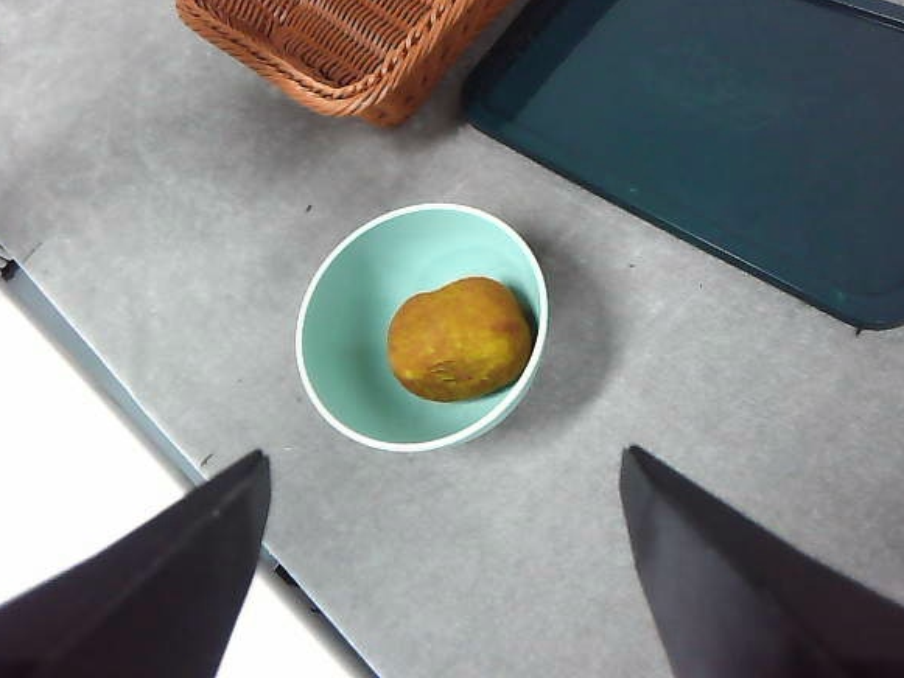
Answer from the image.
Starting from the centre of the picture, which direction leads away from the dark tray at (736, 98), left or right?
left
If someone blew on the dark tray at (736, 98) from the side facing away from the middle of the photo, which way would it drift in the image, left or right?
left
